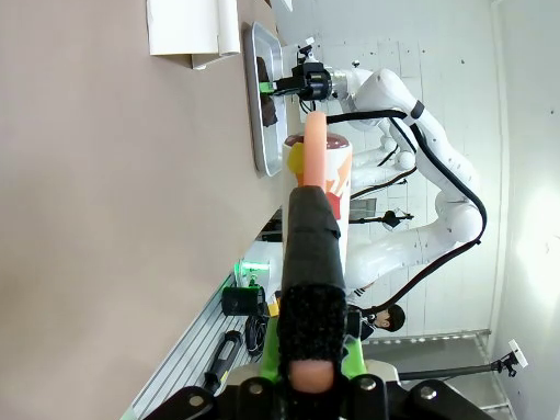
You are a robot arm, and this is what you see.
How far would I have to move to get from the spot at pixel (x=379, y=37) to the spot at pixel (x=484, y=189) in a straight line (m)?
approx. 1.927 m
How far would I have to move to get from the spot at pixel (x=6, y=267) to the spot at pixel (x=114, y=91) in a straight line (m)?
approx. 0.202 m
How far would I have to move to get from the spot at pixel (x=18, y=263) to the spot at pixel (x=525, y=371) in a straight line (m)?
approx. 4.030 m
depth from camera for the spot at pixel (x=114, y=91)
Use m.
approx. 0.347 m
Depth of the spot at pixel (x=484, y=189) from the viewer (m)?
approx. 3.823 m
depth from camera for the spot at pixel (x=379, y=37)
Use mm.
approx. 3772 mm
